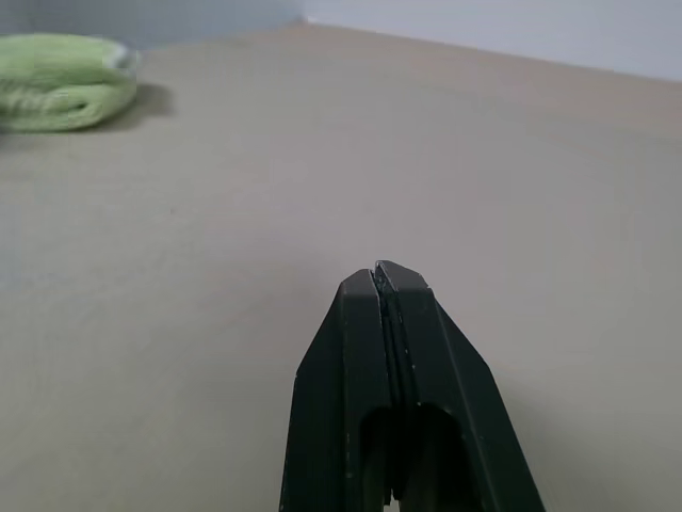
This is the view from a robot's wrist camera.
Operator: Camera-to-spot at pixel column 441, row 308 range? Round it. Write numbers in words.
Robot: Seven centimetres.
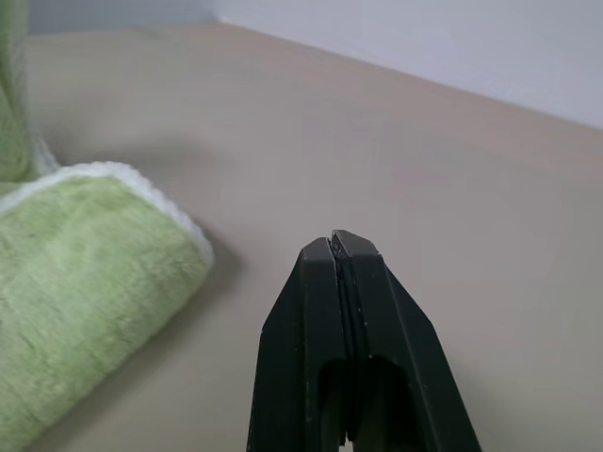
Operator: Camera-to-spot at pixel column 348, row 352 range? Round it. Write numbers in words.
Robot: Six centimetres.
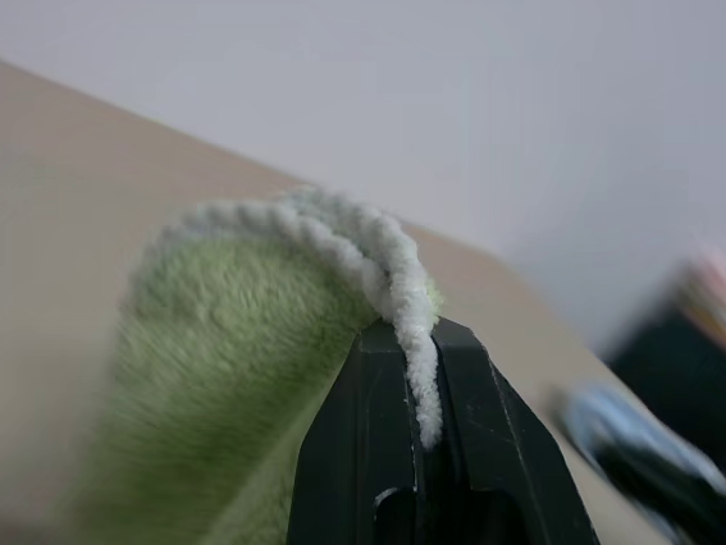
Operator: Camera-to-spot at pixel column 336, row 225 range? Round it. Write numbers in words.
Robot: Ten centimetres.
